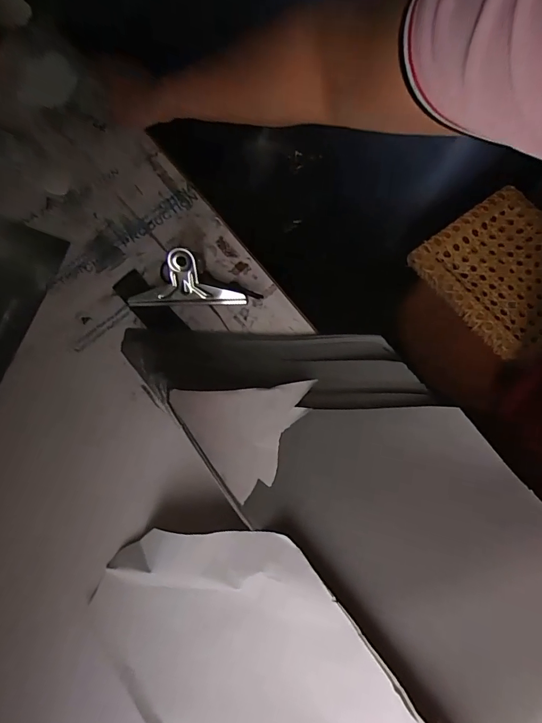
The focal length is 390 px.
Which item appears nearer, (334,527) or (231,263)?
(334,527)

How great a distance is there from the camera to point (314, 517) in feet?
1.384

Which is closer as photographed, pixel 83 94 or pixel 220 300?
pixel 220 300

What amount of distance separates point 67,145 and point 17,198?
0.106 meters

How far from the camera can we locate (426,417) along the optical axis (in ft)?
1.429

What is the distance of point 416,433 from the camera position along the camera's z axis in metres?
0.438

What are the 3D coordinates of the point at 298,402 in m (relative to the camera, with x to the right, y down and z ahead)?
(0.033, 0.048, 0.453)

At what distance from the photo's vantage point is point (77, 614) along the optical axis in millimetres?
437

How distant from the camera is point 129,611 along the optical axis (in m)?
0.437

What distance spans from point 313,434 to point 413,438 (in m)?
0.113

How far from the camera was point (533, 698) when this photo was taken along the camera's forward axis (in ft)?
1.296

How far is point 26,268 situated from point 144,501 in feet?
1.122

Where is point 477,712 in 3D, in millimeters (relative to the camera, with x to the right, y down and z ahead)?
(206, 350, 379)

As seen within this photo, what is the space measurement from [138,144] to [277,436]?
446 millimetres

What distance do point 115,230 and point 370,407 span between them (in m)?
0.406

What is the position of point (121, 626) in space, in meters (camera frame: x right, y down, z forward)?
(-0.168, 0.298, 0.436)

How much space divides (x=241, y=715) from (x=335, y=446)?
0.301m

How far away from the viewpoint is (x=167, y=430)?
47.9 cm

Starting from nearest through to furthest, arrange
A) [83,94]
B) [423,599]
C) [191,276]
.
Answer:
[423,599] → [191,276] → [83,94]

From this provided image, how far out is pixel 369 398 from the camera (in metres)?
0.457

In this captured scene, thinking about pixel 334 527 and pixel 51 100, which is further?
pixel 51 100

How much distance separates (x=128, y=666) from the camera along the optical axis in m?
0.430

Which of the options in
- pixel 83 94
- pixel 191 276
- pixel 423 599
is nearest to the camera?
pixel 423 599
